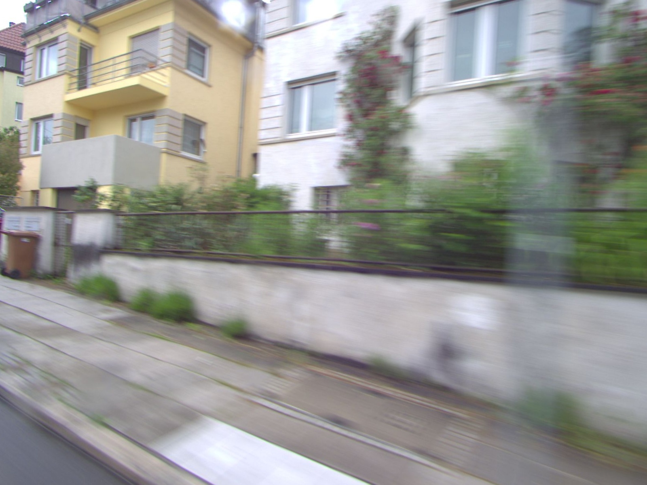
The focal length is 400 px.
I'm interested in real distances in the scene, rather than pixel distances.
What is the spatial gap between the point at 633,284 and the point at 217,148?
51.3ft

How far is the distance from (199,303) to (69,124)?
1446 centimetres

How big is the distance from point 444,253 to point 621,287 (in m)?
1.58

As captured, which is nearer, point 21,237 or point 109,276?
point 109,276

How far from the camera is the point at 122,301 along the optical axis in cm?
669

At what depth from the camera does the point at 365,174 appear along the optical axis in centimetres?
890

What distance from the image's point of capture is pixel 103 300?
6.65 meters

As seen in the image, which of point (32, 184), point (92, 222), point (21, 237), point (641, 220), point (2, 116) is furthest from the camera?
point (2, 116)

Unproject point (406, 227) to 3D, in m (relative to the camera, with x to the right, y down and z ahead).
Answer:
(1.05, -0.18, 5.01)

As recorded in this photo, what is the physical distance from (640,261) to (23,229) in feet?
35.3

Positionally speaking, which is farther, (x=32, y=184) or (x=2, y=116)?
(x=2, y=116)

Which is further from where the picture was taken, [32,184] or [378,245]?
[32,184]

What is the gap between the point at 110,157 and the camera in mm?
13327

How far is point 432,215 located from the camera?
432 centimetres

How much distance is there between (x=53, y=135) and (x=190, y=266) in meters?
14.4

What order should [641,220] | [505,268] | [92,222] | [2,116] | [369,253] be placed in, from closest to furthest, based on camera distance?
1. [641,220]
2. [505,268]
3. [369,253]
4. [92,222]
5. [2,116]

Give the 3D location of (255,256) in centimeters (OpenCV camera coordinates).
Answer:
(-93, 19, 549)

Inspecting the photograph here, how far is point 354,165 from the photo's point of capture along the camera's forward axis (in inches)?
344

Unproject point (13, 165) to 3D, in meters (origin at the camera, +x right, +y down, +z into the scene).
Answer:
(-11.19, -2.66, 14.85)

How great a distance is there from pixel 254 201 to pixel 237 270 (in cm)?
522

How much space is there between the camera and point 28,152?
1750 centimetres

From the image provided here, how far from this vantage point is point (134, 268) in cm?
659

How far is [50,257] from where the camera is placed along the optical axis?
846 centimetres
